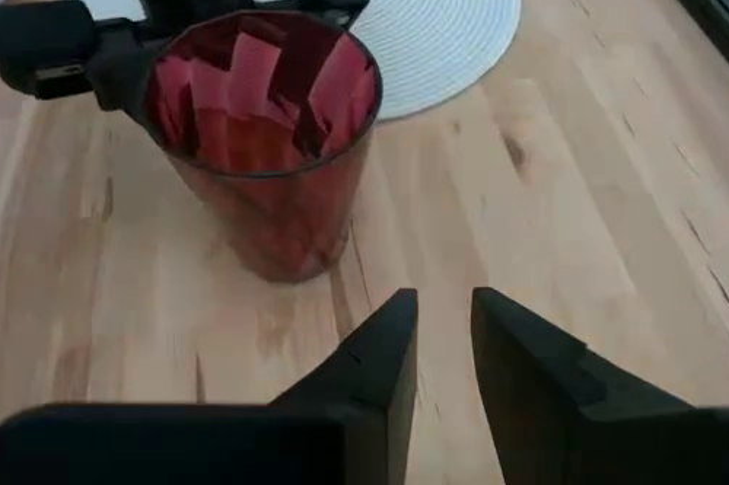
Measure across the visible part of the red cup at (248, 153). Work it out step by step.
Real span ≈ 10.2 cm
Edge pixels: (229, 235), (283, 12)
Apparent span = sqrt((283 - 229)^2 + (235 - 12)^2) = 229 px
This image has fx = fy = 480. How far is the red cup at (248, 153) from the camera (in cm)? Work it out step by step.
Depth = focal length * real span / apparent span = 480 * 10.2 / 229 = 21.4 cm
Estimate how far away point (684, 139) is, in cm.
35.1
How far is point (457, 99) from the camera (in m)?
0.346
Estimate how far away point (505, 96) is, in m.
0.353
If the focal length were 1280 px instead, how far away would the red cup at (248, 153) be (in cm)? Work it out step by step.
Depth = focal length * real span / apparent span = 1280 * 10.2 / 229 = 57.0 cm
